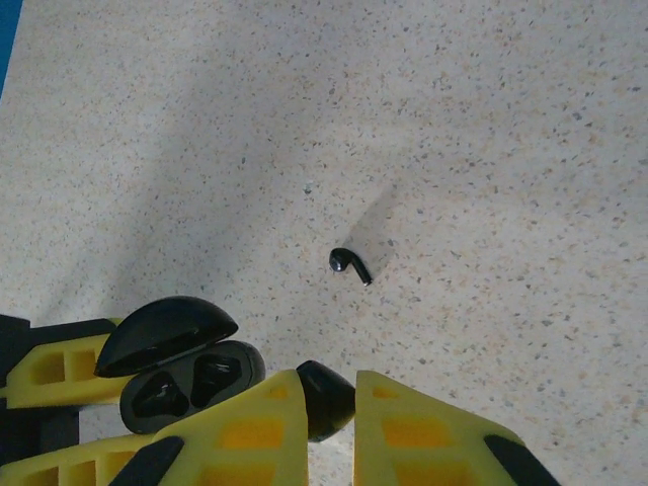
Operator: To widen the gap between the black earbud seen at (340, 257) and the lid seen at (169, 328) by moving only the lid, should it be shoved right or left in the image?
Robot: Left.
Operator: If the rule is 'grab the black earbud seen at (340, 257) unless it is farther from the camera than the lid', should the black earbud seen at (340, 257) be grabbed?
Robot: No.
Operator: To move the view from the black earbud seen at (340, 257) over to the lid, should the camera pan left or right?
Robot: Left.
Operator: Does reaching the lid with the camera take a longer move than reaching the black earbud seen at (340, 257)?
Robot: No.
